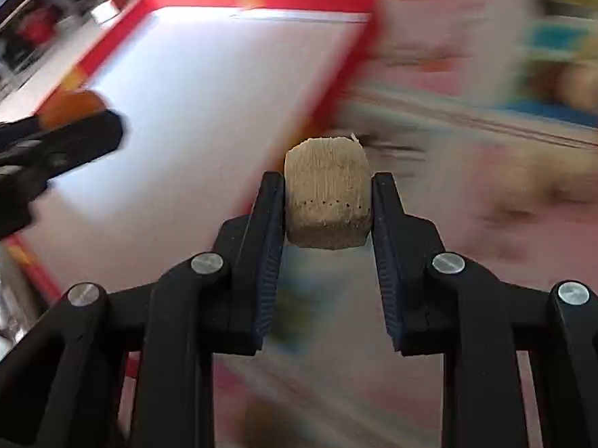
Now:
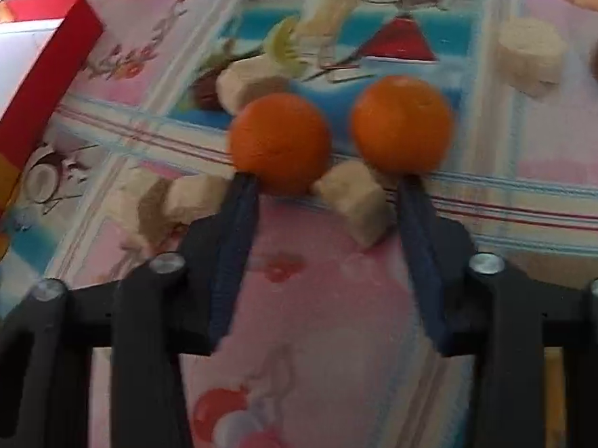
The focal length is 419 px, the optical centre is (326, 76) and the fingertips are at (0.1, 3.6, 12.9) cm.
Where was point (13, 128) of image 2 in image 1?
[323, 106]
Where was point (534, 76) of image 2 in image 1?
out of view
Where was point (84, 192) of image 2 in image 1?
[424, 170]
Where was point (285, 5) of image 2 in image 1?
[572, 24]
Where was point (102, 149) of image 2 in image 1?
[429, 132]
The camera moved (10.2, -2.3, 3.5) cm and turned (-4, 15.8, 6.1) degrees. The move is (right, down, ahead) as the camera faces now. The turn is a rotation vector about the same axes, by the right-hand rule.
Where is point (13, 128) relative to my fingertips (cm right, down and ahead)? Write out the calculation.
Same point in image 1: (323, 106)
Lens distortion: too large to triangulate
Depth by eye ≈ 17.4 cm
Right of the camera ≈ -16.5 cm
Down from the camera ≈ 2.7 cm
Offset = (right, down, depth) - fingertips = (-16.5, 2.7, 17.4) - (0.1, 3.6, 12.9) = (-16.6, -0.9, 4.5) cm
Between the fingers? no
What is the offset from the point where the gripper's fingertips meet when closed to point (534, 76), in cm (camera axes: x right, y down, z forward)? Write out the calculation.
Same point in image 1: out of view, so can't triangulate
Depth by eye ≈ 13.5 cm
Right of the camera ≈ 7.3 cm
Down from the camera ≈ 0.0 cm
Offset = (right, down, depth) - fingertips = (7.3, 0.0, 13.5) - (0.1, 3.6, 12.9) = (7.2, -3.6, 0.6) cm
Between the fingers? no
